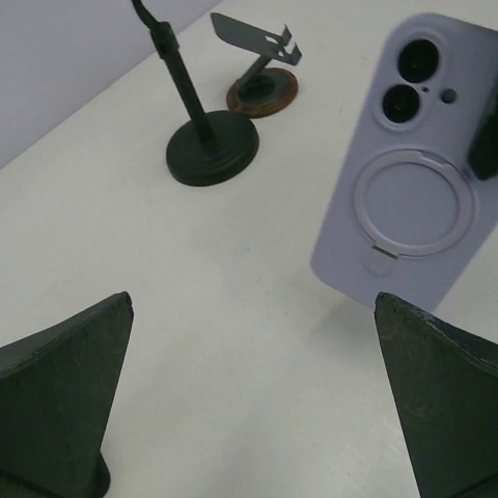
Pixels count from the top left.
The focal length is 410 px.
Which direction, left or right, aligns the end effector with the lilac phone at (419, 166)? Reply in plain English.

Right, no doubt.

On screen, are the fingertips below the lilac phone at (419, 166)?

Yes.

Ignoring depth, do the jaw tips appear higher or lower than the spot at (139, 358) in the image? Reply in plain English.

The jaw tips are higher in the image.

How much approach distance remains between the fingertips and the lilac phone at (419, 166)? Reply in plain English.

6.7 cm more.

